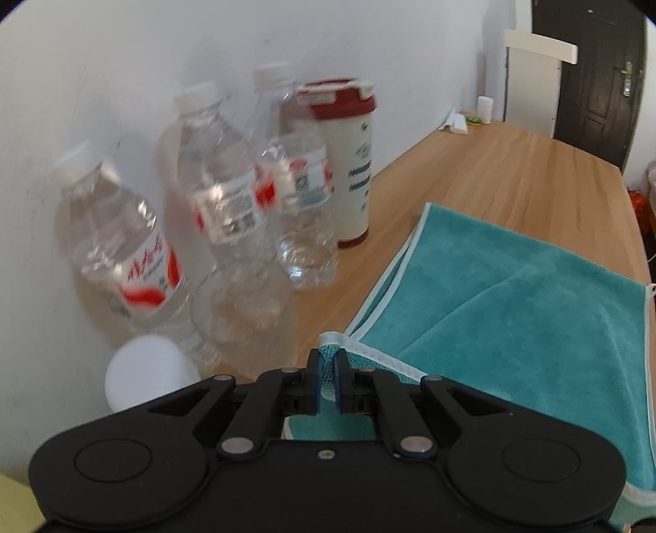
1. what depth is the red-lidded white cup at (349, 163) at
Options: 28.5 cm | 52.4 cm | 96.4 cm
28.5 cm
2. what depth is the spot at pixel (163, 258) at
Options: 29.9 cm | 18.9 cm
18.9 cm
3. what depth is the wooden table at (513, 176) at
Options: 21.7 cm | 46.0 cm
46.0 cm
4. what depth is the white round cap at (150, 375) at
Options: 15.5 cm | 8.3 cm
15.5 cm
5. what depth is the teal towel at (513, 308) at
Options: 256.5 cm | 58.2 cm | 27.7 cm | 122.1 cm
27.7 cm
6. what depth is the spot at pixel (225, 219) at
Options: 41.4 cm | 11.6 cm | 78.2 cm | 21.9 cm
21.9 cm
